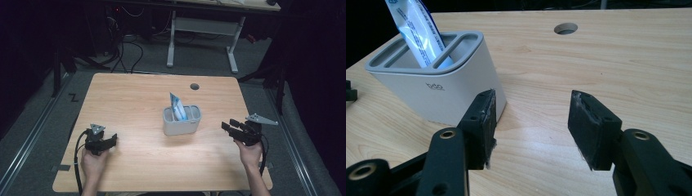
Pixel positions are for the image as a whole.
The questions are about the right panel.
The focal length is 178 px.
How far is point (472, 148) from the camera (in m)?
0.08
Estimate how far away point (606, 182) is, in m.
0.18
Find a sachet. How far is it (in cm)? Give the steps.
Position in the image: (417, 28)
Edges: (402, 35), (432, 20)
Apparent size = √((432 − 402)² + (35 − 20)²) = 34 px
Physical size ≈ 4.1 cm
Distance from the camera = focal length × physical size ÷ apparent size = 178 × 4.1 ÷ 34 = 21.5 cm
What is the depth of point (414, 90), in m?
0.21
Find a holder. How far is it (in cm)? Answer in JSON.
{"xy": [447, 87], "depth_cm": 18.0}
